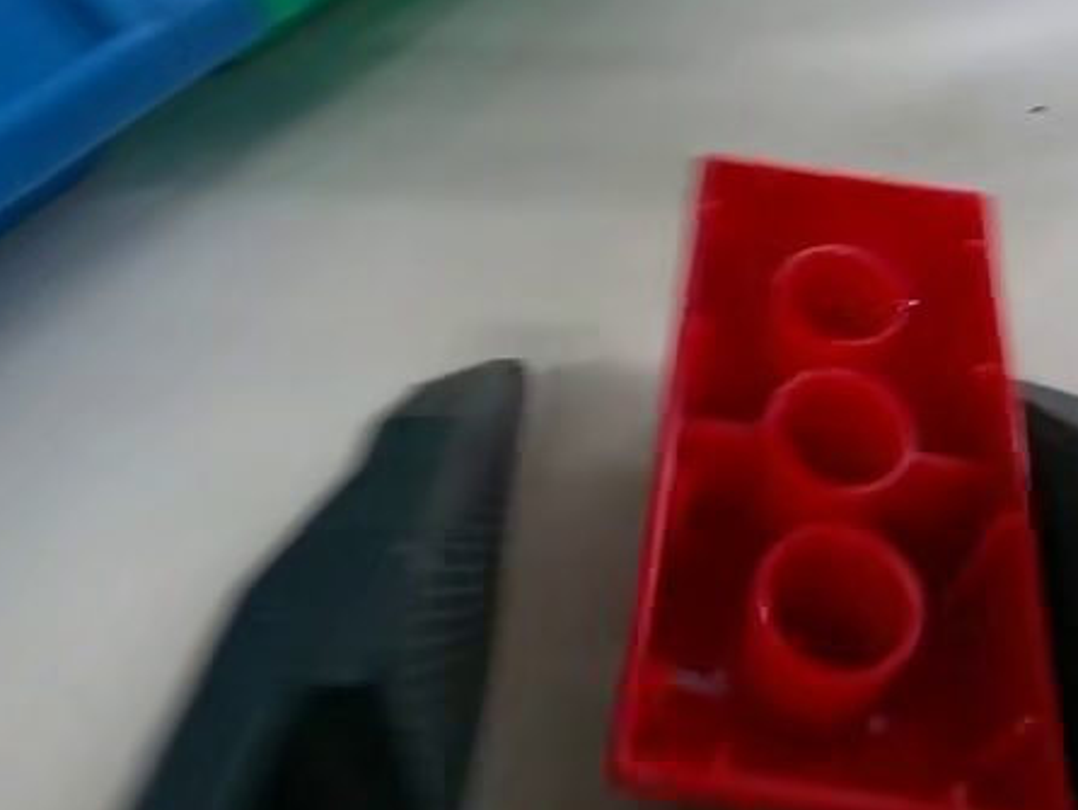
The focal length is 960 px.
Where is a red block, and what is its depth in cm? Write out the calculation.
Location: (839, 639)
Edges: (655, 473), (1028, 523)
Apparent size = √((1028 - 655)² + (523 - 473)²) = 376 px
Real size ≈ 3.0 cm
Distance = focal length · real size / apparent size = 960 · 3.0 / 376 = 7.7 cm
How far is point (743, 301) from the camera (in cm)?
10.0
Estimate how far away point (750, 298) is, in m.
0.10
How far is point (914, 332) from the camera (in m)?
0.09
